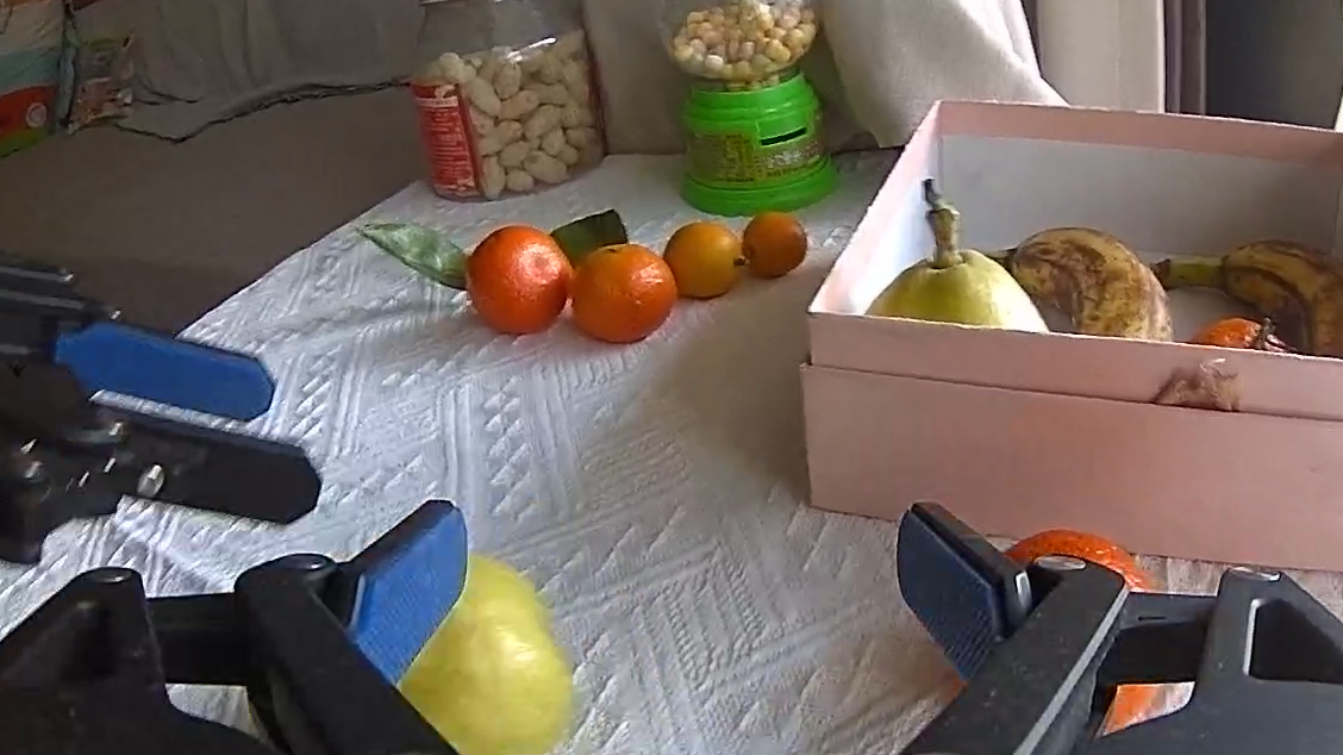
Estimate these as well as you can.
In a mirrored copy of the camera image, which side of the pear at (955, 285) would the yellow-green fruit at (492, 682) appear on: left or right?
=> Right.
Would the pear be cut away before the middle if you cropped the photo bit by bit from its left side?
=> No.
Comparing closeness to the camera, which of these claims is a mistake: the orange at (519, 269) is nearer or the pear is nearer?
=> The orange is nearer.
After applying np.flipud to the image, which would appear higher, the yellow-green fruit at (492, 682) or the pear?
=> The yellow-green fruit.
